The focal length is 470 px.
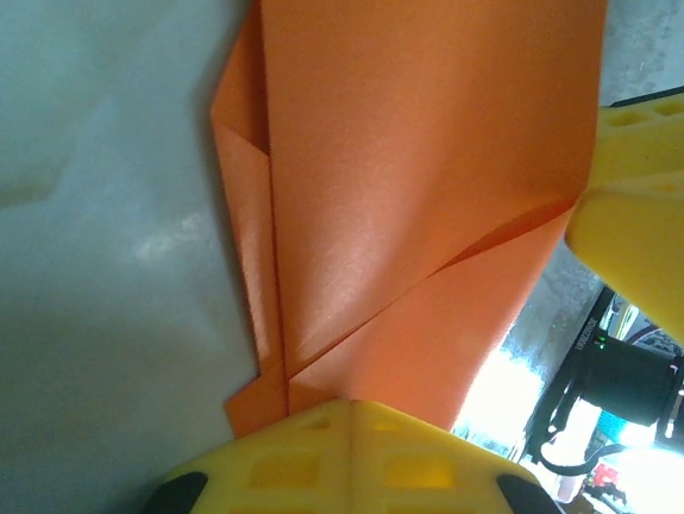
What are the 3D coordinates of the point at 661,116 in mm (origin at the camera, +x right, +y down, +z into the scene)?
(87, -38, 125)

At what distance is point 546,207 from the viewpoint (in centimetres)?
11.9

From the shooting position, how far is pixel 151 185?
0.05 meters

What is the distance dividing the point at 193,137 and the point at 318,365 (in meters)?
0.04

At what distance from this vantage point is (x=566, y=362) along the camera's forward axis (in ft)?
1.20

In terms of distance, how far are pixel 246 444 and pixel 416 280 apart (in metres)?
0.04

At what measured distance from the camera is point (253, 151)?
0.189 feet

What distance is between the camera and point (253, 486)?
6.8 centimetres

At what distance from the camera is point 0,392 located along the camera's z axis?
1.73 inches

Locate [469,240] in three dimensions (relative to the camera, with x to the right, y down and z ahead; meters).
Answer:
(0.029, -0.004, 0.106)

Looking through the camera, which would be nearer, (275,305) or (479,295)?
(275,305)

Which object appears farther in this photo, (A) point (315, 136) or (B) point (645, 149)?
(B) point (645, 149)

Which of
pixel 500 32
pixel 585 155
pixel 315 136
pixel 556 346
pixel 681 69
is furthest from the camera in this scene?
pixel 681 69

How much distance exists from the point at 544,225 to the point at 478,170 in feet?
0.12

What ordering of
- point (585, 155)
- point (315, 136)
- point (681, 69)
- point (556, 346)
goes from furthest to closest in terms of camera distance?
point (681, 69)
point (556, 346)
point (585, 155)
point (315, 136)

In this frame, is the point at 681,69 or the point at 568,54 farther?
the point at 681,69

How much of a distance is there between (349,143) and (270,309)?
0.088ft

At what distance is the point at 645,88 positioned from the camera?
27.1cm

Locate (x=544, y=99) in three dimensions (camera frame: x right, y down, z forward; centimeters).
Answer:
(4.5, -3.5, 10.2)

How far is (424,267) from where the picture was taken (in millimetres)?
96

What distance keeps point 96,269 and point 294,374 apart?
0.04 meters

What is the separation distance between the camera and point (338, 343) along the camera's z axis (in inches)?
3.29
